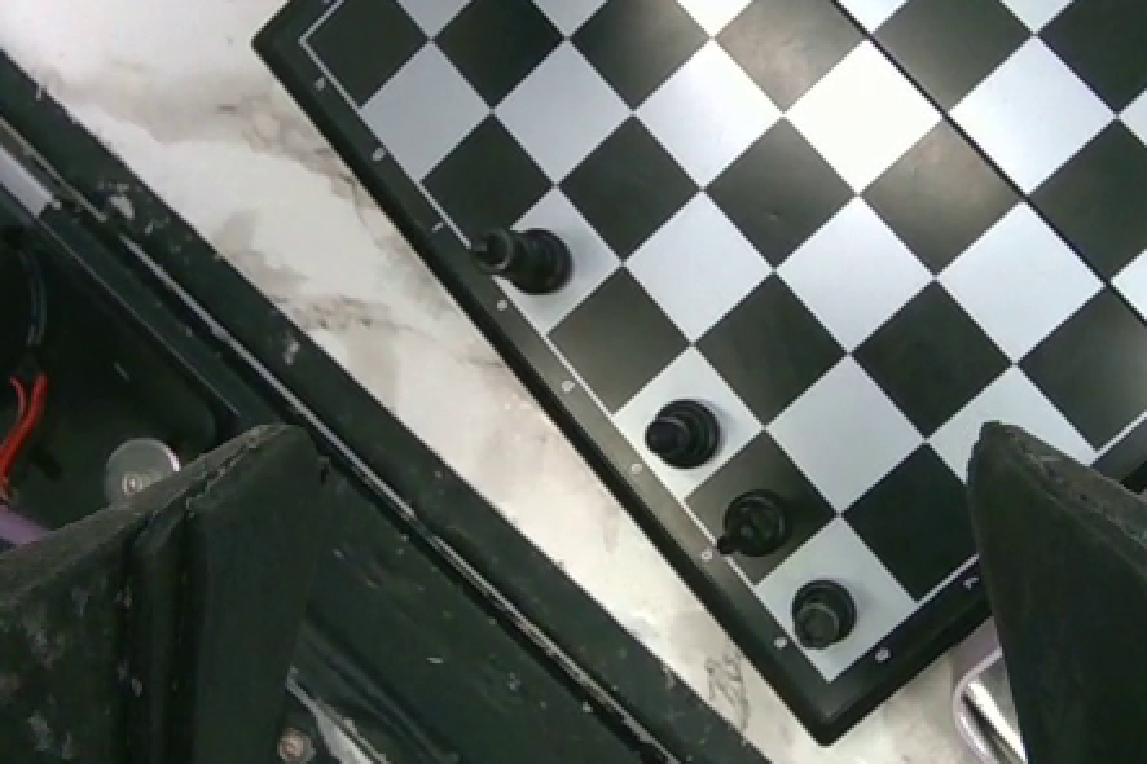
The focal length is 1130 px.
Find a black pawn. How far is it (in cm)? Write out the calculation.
Pixel: (524, 257)
Opposite edges: (477, 262), (570, 262)
Span in the image = 570 − 477 = 93 px
True span ≈ 2.7 cm
Depth = focal length × true span / span in the image = 1130 × 2.7 / 93 = 32.8 cm
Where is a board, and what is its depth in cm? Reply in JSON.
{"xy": [752, 29], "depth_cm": 32.4}
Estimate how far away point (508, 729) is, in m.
0.35
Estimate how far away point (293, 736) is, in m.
0.36
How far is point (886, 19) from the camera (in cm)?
31.6
